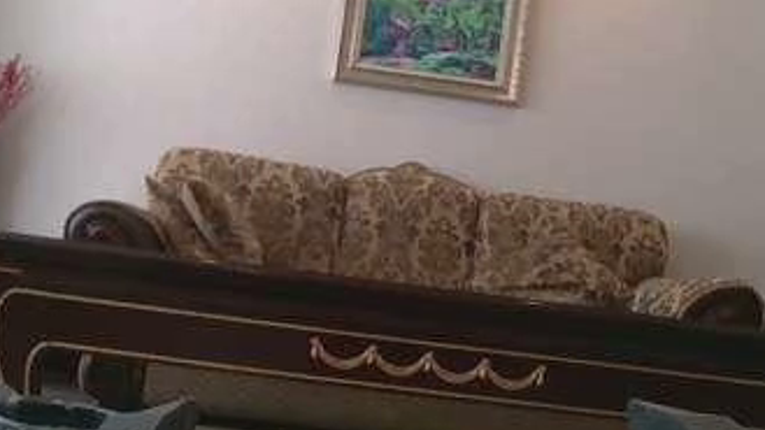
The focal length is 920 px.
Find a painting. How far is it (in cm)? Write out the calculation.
Pixel: (433, 17)
Endpoints: (346, 8), (523, 32)
Apparent size = √((523 - 346)² + (32 - 8)²) = 179 px
Real size ≈ 77.6 cm
Distance = focal length · real size / apparent size = 920 · 77.6 / 179 = 398.8 cm
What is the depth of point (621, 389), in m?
1.765
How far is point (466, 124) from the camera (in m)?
3.932
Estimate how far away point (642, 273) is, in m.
3.563
